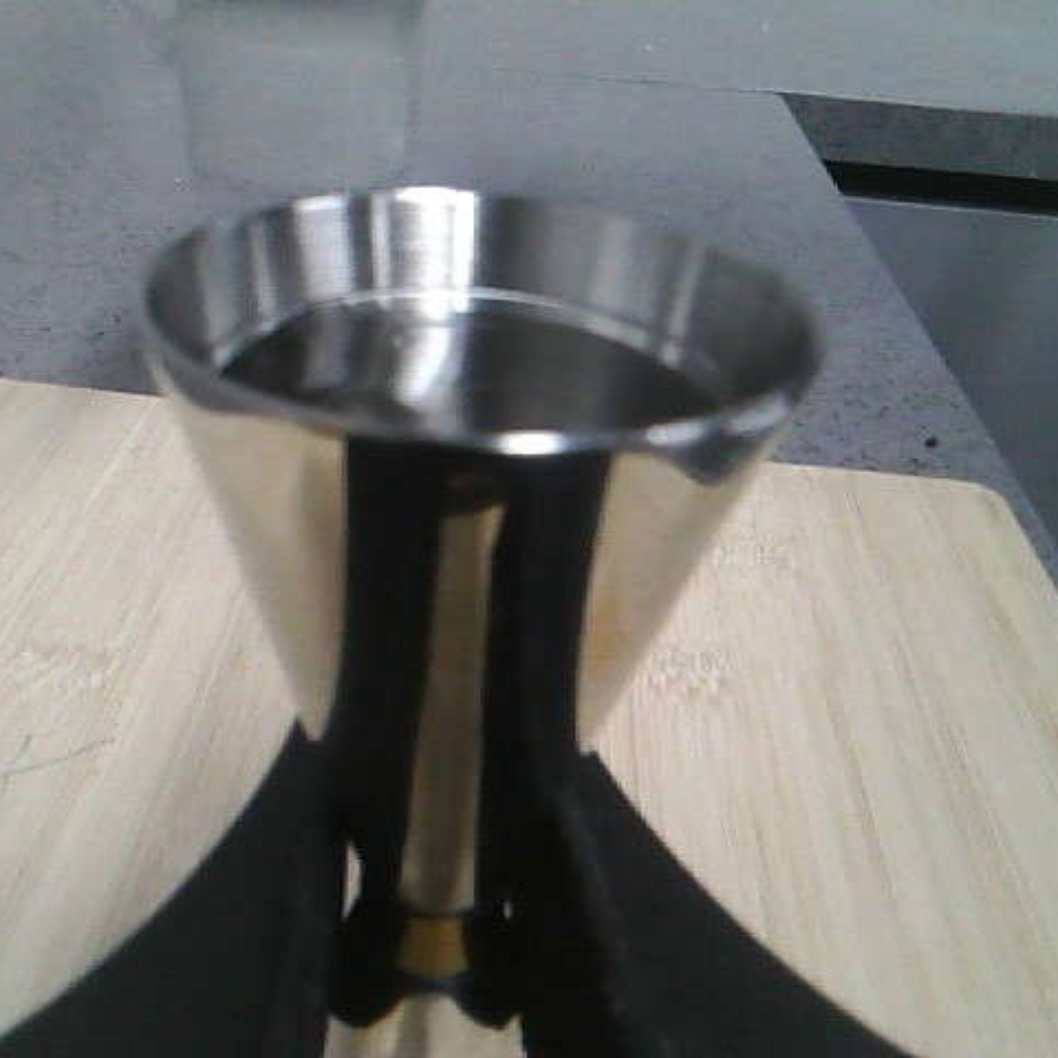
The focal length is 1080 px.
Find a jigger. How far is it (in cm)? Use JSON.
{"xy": [422, 472], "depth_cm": 6.0}
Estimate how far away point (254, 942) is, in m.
0.07
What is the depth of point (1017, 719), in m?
0.22
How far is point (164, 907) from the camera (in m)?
0.07
